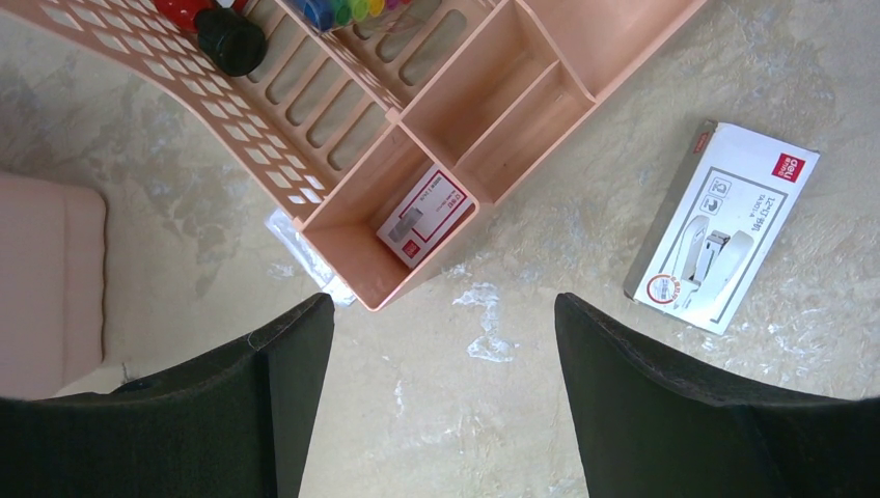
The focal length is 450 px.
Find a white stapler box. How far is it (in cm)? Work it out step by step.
Position in the image: (721, 228)
Endpoints: (672, 315), (762, 135)
Size in pixels = sqrt((762 - 672)**2 + (315 - 135)**2) = 201 px
True size ~ 10.8 cm
Distance from the camera = focal length * true size / size in pixels = 450 * 10.8 / 201 = 24.2 cm
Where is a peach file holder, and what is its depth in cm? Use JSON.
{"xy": [342, 223], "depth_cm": 28.4}
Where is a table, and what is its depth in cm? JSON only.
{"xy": [498, 415], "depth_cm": 32.7}
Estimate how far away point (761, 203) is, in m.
0.240
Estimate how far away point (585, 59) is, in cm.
26.0
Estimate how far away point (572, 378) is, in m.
0.130
